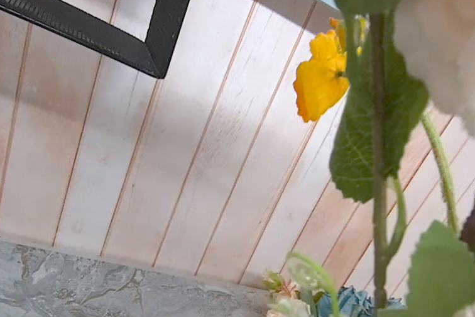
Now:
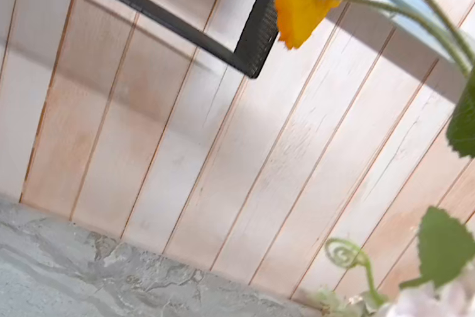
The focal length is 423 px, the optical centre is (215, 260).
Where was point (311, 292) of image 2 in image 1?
[258, 274]
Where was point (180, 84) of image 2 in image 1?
[94, 77]
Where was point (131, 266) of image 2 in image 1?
[64, 278]
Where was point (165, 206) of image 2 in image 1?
[96, 207]
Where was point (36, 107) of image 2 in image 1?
out of view
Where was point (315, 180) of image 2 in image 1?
[250, 164]
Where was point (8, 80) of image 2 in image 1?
out of view
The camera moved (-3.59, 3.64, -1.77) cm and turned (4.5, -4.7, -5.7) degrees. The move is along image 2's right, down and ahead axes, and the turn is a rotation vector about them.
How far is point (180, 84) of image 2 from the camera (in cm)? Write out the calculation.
Match in image 1: (94, 77)
Lens distortion: small, but non-square pixels can throw off triangulation
Depth ≈ 51.2 cm
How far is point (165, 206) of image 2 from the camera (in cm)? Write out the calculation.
Match in image 1: (96, 207)
Lens distortion: small
Without the rotation = (96, 207) rotated by (-4.5, 4.7, 5.7) degrees = (137, 232)
Shift in x = 137 − 165 = -28 px
Pixels from centre = 137 − 215 = -78 px
Depth = (focal length × move right − pixels from centre × move ahead) ÷ shift = (423 × (-3.59) − (-78) × (-1.77)) ÷ (-28) = (-1518.57 − 138.06) ÷ (-28) = -1656.63 ÷ (-28) = 59.2 cm
